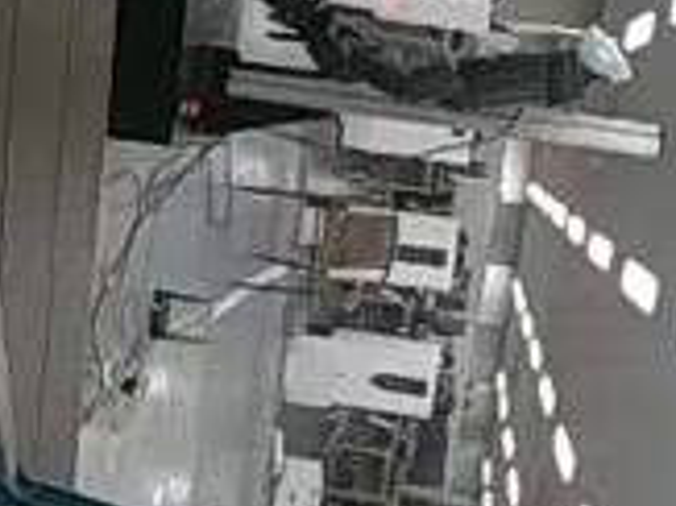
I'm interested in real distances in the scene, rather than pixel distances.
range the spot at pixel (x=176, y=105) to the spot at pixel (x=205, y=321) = 1.52 meters
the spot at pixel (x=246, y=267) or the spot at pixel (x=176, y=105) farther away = the spot at pixel (x=246, y=267)
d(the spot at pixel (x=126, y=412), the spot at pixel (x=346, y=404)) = 3.15 meters
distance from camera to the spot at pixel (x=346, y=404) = 6.30 meters
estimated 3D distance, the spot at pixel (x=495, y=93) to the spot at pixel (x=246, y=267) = 2.67 meters
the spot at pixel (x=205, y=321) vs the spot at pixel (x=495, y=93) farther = the spot at pixel (x=205, y=321)
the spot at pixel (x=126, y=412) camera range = 3.30 meters
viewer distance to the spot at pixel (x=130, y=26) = 2.28 meters
